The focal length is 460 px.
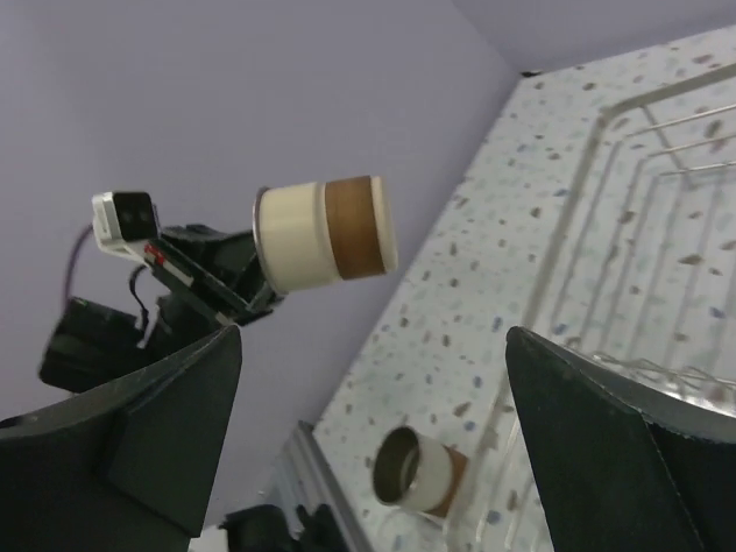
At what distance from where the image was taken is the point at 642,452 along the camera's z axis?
7.2cm

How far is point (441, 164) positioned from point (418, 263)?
0.602 feet

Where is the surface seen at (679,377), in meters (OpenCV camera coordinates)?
(0.247, 0.081, 0.354)

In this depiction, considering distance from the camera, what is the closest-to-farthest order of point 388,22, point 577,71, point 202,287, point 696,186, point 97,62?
point 202,287 < point 696,186 < point 97,62 < point 577,71 < point 388,22

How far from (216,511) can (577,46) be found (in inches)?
37.43

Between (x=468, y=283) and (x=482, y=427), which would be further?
(x=468, y=283)

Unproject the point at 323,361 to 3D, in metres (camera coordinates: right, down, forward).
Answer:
(-0.078, 0.149, 0.798)

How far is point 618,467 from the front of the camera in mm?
79

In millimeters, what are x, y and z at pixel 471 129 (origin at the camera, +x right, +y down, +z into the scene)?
(182, -258, 808)

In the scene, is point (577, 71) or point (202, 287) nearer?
point (202, 287)

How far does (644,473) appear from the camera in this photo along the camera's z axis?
7.1 centimetres

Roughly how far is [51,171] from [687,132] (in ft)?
2.473

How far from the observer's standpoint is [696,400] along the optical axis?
0.337 meters

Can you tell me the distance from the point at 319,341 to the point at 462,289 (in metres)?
0.280

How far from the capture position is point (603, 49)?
24.82 inches

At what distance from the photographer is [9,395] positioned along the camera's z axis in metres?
0.637

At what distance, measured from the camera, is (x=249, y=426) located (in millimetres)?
777

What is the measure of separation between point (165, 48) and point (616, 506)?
28.04 inches

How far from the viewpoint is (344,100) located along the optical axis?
2.349 feet

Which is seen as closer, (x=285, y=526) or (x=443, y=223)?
(x=285, y=526)

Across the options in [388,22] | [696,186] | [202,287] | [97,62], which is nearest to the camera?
[202,287]

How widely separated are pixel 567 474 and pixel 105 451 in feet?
0.304

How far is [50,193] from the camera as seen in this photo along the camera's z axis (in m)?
0.605
